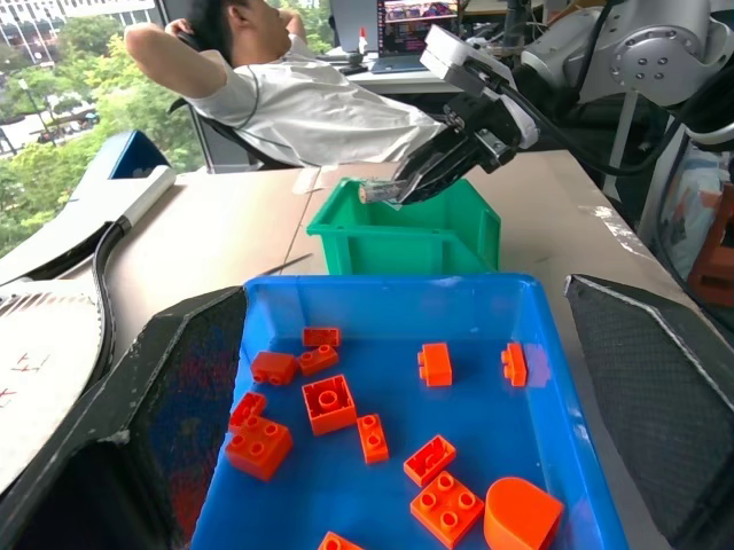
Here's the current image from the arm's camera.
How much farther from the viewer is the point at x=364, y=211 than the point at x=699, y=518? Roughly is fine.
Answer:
around 43 cm
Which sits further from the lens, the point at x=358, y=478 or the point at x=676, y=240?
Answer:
the point at x=676, y=240
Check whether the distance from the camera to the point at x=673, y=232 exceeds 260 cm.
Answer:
no
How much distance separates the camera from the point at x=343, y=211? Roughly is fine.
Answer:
around 46 cm
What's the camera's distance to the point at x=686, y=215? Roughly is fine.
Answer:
around 121 cm
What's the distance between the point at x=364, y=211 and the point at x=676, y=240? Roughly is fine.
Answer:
around 116 cm
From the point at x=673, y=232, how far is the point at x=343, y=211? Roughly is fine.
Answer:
around 121 cm
